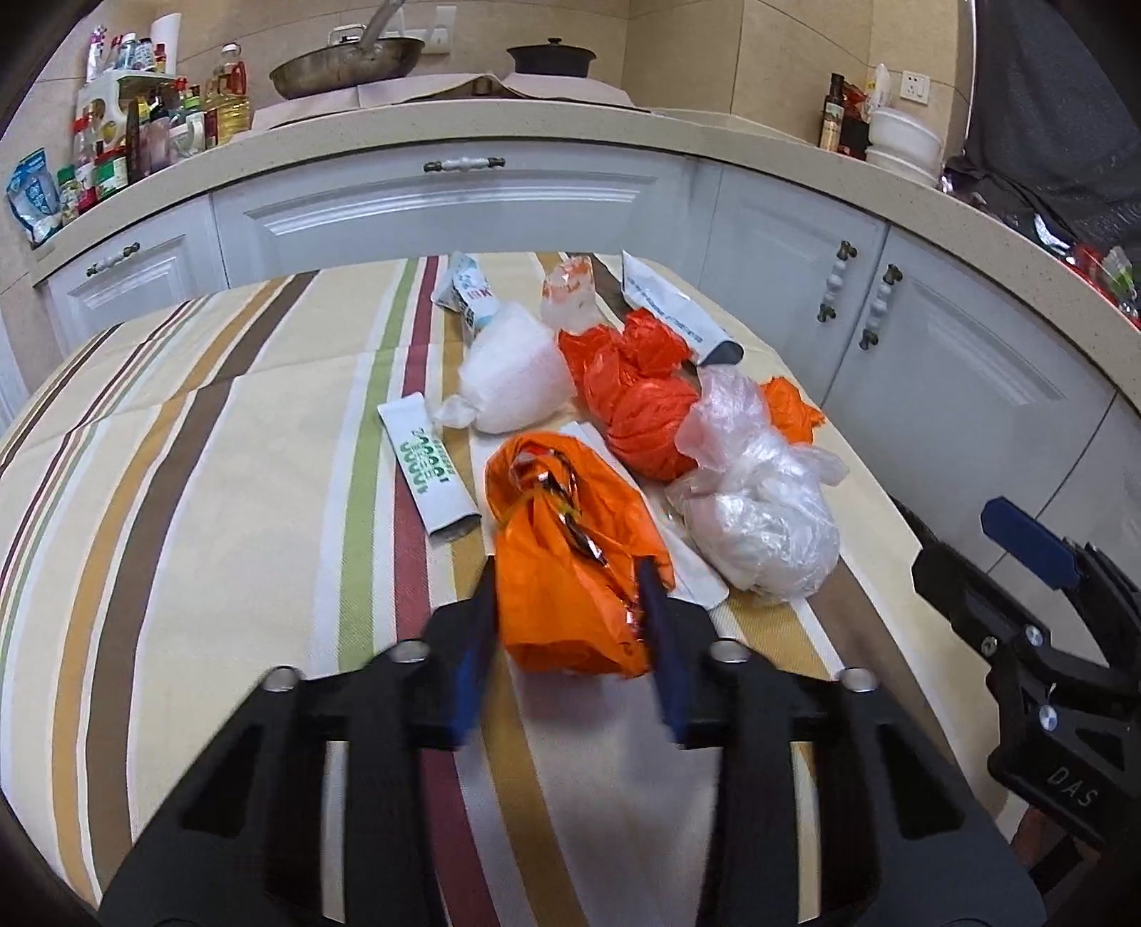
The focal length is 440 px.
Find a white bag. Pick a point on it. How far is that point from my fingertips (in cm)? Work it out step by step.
Where the fingertips would meet: at (571, 576), depth ~ 13.1 cm
White bag: at (517, 381), depth ~ 18.0 cm
Forward = object depth - fingertip depth = 18.0 - 13.1 = 4.9 cm
Right of the fingertips ~ -2.3 cm
Down from the fingertips ~ -6.8 cm
Total distance = sqrt(forward**2 + right**2 + down**2) = sqrt(4.9**2 + (-2.3)**2 + (-6.8)**2) = 8.7 cm
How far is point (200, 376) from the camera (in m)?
0.216
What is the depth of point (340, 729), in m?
0.062
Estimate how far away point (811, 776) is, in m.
0.091
